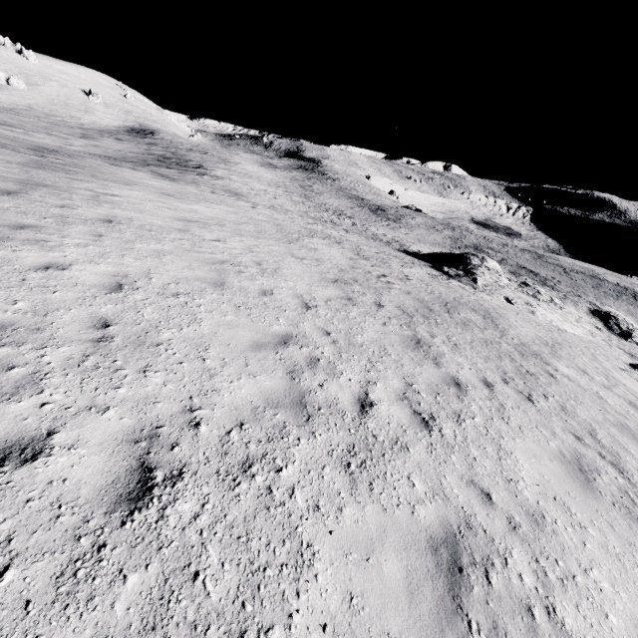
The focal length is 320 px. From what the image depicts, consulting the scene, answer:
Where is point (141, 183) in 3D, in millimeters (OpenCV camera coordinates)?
(-8550, -6491, 15328)

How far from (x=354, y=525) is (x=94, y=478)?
2.47 metres

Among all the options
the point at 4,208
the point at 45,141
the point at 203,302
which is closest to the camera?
the point at 203,302

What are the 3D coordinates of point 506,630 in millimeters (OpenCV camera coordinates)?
(1687, 2796, 2863)

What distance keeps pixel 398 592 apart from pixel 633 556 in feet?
12.8

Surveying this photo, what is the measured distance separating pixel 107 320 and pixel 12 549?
3239mm

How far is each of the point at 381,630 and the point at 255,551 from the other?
1158 millimetres

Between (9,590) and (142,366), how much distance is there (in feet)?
8.11

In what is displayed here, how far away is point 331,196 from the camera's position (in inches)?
2982

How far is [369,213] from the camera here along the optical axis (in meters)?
62.0

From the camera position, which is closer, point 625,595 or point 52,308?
point 625,595

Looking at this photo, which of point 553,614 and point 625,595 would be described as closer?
point 553,614

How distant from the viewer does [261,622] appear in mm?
2320

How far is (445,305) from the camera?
14.2 m

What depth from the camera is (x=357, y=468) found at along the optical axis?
3.95 m

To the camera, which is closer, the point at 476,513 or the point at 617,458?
the point at 476,513

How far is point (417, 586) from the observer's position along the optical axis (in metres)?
2.92

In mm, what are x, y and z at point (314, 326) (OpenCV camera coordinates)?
(-103, 171, 7289)

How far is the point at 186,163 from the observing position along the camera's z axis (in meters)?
51.8

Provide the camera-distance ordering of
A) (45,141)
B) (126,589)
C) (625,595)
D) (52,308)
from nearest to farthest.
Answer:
(126,589) < (625,595) < (52,308) < (45,141)

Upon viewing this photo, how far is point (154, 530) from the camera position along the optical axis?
2.60 meters

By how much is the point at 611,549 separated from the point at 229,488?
5.08 metres

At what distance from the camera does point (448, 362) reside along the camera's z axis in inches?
320
